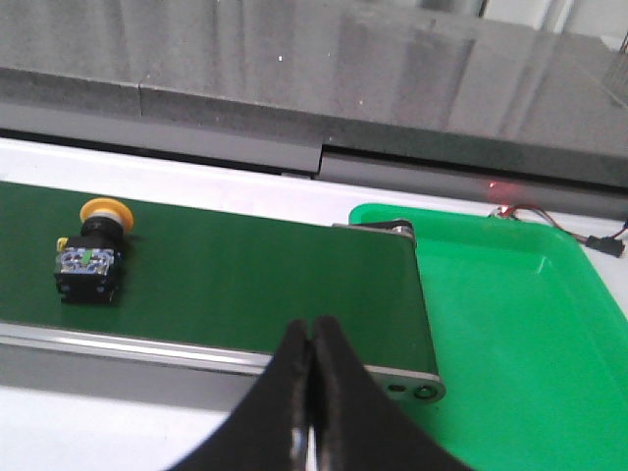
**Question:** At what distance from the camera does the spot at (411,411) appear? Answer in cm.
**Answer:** around 37.9 centimetres

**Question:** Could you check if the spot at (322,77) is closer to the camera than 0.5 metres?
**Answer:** no

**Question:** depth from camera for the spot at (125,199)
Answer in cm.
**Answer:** around 43.2 centimetres

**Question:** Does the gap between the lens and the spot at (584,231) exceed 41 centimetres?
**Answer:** yes

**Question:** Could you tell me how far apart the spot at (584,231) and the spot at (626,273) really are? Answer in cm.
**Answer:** around 7.6 centimetres

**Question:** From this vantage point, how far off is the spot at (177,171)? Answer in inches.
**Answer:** around 23.9 inches

